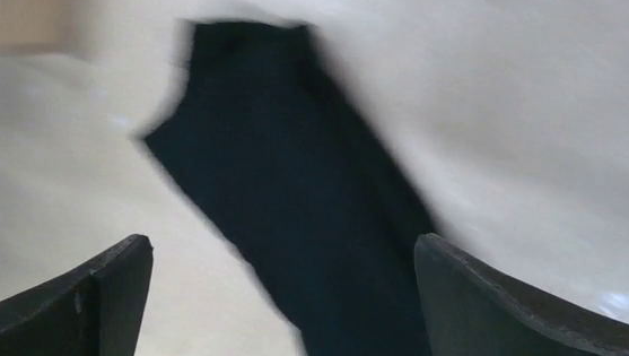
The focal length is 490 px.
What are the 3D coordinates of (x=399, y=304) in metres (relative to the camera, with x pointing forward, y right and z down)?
(0.223, 0.038, 0.058)

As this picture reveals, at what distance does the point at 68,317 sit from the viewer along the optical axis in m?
0.090

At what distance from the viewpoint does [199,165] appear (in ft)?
0.805

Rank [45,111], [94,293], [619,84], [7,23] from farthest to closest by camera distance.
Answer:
1. [45,111]
2. [7,23]
3. [619,84]
4. [94,293]

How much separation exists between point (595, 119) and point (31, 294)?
190 millimetres

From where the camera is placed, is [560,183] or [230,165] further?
[230,165]

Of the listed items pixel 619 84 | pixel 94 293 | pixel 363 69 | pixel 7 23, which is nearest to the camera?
pixel 94 293

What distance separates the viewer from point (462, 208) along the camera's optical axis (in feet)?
0.698

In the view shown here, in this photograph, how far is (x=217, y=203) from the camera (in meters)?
0.249

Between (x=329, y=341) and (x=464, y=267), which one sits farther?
(x=329, y=341)

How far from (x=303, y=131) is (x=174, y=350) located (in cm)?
17.7

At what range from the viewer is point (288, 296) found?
0.247 meters

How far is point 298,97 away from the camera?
0.708 feet

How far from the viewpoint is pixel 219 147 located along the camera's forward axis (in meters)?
0.235

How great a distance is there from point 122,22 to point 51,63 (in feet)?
0.200

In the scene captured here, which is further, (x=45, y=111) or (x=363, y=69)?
(x=45, y=111)

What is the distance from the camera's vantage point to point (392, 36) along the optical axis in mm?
205

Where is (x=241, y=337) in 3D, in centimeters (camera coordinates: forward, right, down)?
(27.9, -4.3, 9.2)

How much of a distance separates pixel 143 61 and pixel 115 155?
6.0cm

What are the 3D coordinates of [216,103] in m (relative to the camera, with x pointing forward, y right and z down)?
(0.230, -0.047, -0.035)

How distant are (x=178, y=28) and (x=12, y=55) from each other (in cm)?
12.5

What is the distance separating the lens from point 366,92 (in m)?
0.215

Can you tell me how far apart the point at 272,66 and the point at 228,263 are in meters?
0.113
